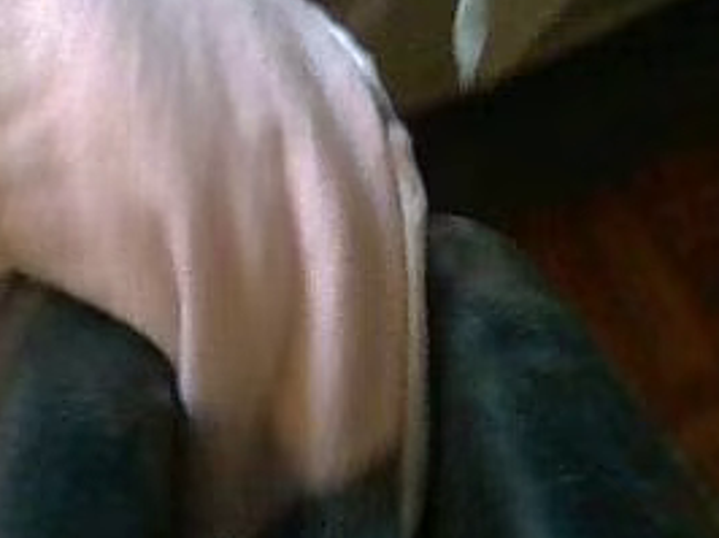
Looking through the camera, the surface at (163, 423) is about 66mm away.
The camera's distance to the surface at (236, 71) comes out to 69mm.
The surface at (150, 450) has a depth from the camera of 64mm.
